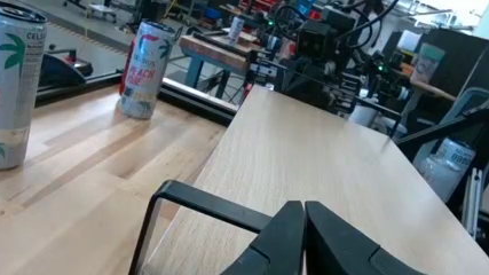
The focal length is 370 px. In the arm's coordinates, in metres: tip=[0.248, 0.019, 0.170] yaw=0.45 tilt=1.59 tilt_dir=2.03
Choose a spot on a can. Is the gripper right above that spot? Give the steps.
Can: at (7, 38)
Spot straight below the gripper: below the picture
Offset right in the picture ≈ -0.243 m
Offset up in the picture ≈ 0.235 m
Picture right, in the arm's axes = (cos(yaw), sin(yaw)) = (cos(0.45), sin(0.45)) = (0.900, 0.435)
Picture up, in the arm's axes = (-sin(yaw), cos(yaw)) = (-0.435, 0.900)
Move = offset right × picture right + offset up × picture up = -0.243 × (0.900, 0.435) + 0.235 × (-0.435, 0.900) = (-0.321, 0.106) m
Goal = tip + move = (0.248, 0.019) + (-0.321, 0.106) = (-0.073, 0.125) m
Distance to move = √((-0.321)² + 0.106²) = 0.338 m
Lined up (within 0.02 m)? 0.338 ≥ 0.02, so no
